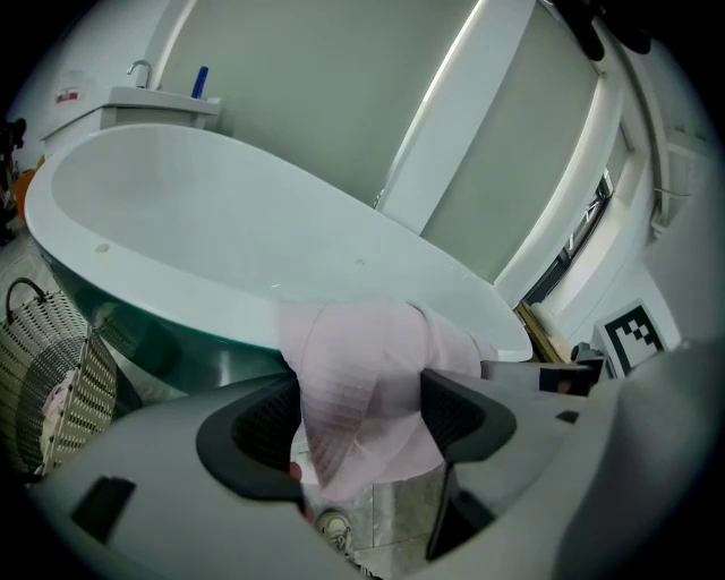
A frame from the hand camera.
Depth of the surface at (x=425, y=139) from the viewer?
Answer: From the viewpoint of this photo, the surface at (x=425, y=139) is 50.2 centimeters away.
How far is the surface at (x=238, y=213) from where the picture was taken?
Answer: The range from the camera to the surface at (x=238, y=213) is 49.7 centimeters.
What's the distance from my viewpoint to the surface at (x=327, y=254)?
Answer: The range from the camera to the surface at (x=327, y=254) is 66.7 centimeters.
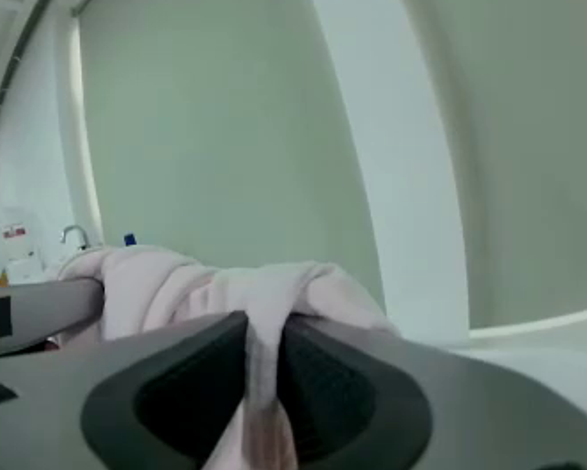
Depth of the surface at (x=362, y=64) from the viewer?
Answer: From the viewpoint of this photo, the surface at (x=362, y=64) is 55.0 centimeters away.
How far is the surface at (x=78, y=52) from where the picture was taken?
Answer: The range from the camera to the surface at (x=78, y=52) is 118.5 centimeters.
What's the distance from my viewpoint to the surface at (x=286, y=167)?
Answer: The range from the camera to the surface at (x=286, y=167) is 86.2 centimeters.
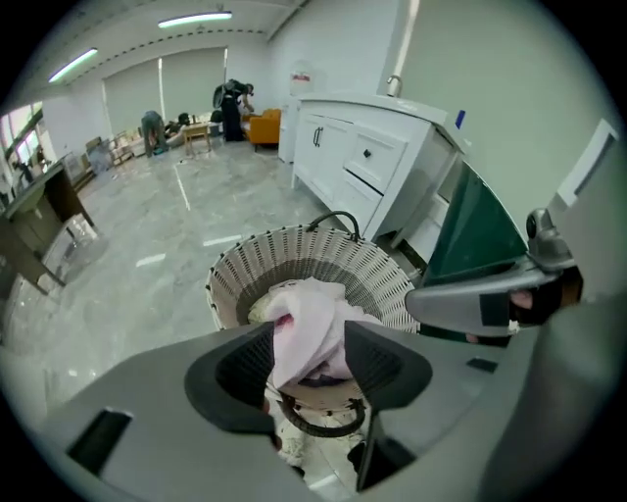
Depth of the surface at (x=306, y=212) from the viewer?
Answer: From the viewpoint of this photo, the surface at (x=306, y=212) is 110.8 centimeters away.
How far is the surface at (x=279, y=147) from where the picture was taken?
Answer: The range from the camera to the surface at (x=279, y=147) is 183.4 centimeters.
What's the distance from my viewpoint to the basket seen at (x=323, y=256)?
Answer: The range from the camera to the basket seen at (x=323, y=256) is 44.4 centimeters.
